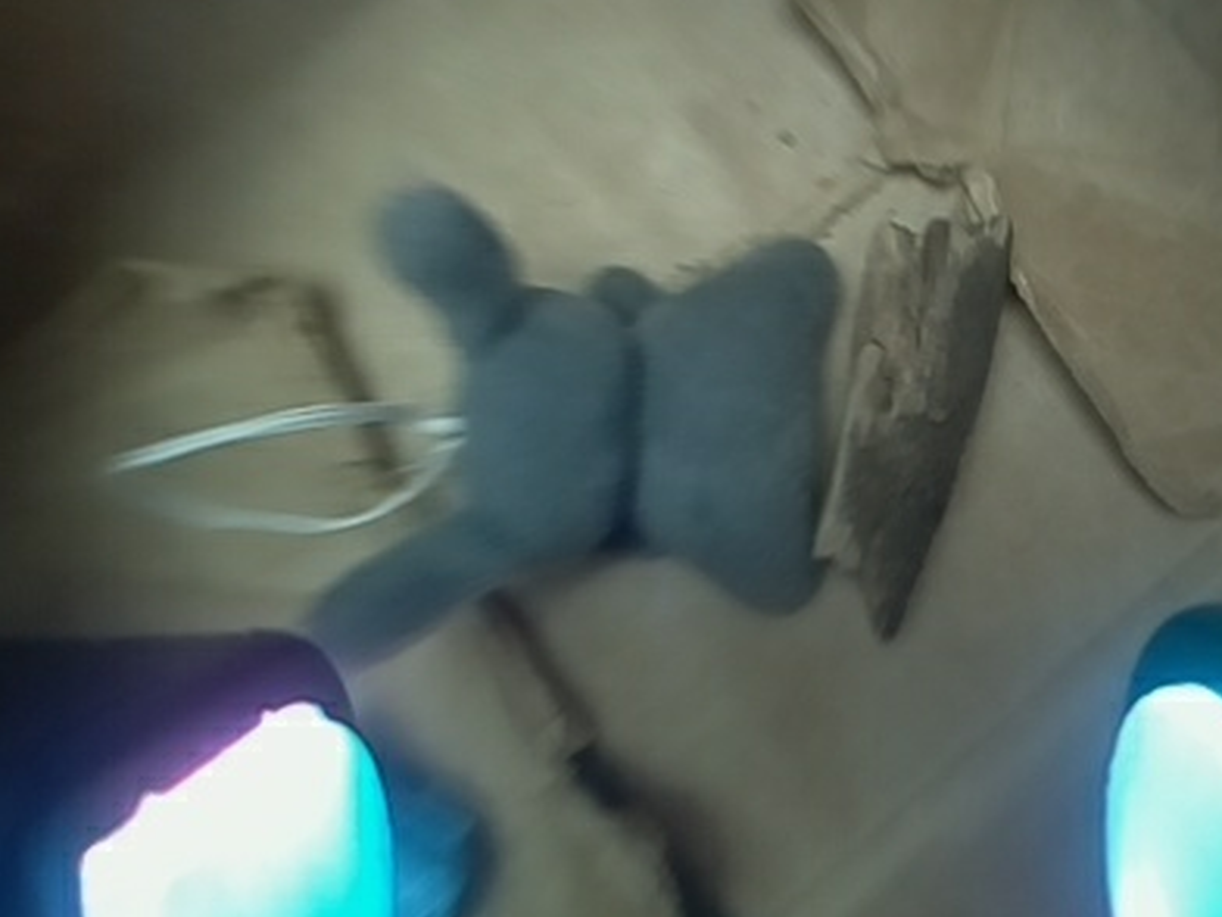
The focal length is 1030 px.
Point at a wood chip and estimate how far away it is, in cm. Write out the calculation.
Location: (911, 397)
Edge pixels: (863, 605), (959, 166)
Size in the image = sqrt((959 - 863)**2 + (605 - 166)**2) = 449 px
Actual size ~ 7.6 cm
Distance = focal length * actual size / size in the image = 1030 * 7.6 / 449 = 17.4 cm
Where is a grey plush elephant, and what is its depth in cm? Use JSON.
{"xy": [603, 431], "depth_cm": 14.4}
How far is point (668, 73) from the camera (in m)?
0.176
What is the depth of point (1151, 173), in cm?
17.7
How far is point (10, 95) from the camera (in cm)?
15.3
